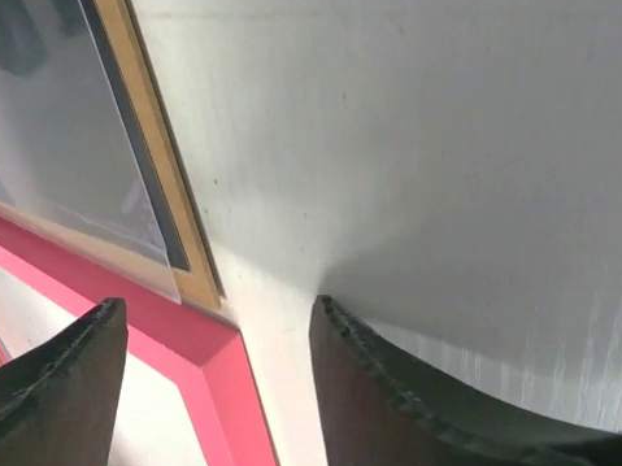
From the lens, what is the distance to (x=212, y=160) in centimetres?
14.5

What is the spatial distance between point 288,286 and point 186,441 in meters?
0.173

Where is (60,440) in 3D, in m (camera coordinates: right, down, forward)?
(-0.040, 0.033, 0.083)

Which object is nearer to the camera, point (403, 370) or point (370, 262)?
point (403, 370)

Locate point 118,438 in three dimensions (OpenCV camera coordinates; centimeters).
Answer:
(-14.0, 14.9, 38.8)

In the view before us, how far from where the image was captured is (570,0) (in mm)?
80

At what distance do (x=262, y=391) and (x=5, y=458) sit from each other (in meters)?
0.141

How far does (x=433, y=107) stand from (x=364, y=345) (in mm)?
45

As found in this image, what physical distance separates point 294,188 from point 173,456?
0.821 feet

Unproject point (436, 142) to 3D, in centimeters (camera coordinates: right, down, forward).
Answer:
(2.2, -1.6, 10.4)

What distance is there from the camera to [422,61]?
9.7 centimetres

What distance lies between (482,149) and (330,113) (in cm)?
3.0

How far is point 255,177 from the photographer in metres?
0.138

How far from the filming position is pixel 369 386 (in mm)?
94

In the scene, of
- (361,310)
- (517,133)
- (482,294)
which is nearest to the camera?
(517,133)

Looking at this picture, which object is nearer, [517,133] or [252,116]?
[517,133]

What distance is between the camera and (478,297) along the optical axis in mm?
118

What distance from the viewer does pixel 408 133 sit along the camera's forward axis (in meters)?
0.106

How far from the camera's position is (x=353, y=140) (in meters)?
0.114

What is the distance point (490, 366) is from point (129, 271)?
139mm

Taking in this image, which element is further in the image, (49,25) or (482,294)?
(49,25)

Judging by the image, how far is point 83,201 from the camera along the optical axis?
0.669 feet

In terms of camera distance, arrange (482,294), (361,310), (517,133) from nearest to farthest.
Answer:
(517,133)
(482,294)
(361,310)
